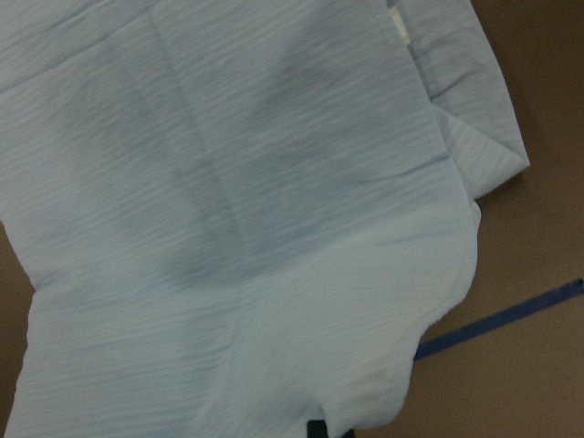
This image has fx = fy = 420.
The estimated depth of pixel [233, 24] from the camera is eleven inches.
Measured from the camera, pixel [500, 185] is eleven inches away.
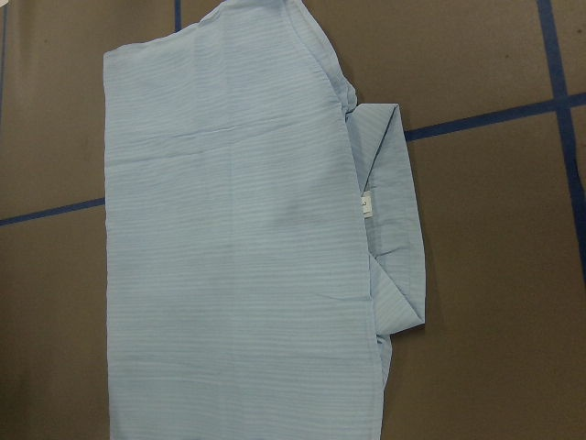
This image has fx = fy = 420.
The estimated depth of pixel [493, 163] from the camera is fourteen inches.
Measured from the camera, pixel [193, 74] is twenty-one inches away.
